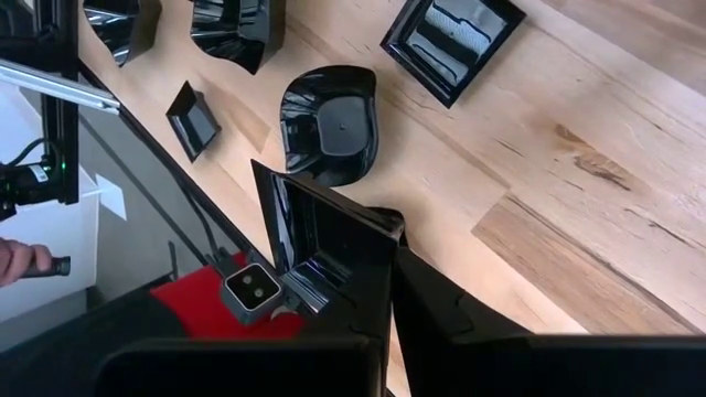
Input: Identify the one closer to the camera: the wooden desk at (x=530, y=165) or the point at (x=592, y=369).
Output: point at (x=592, y=369)
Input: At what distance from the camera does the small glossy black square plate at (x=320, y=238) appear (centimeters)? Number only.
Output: 12.0
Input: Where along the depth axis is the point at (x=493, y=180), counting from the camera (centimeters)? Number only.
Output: 22.8
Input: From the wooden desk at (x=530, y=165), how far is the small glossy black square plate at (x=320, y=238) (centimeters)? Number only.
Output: 15.2
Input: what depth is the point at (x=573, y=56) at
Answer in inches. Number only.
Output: 7.3
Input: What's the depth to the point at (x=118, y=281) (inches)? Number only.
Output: 117.8
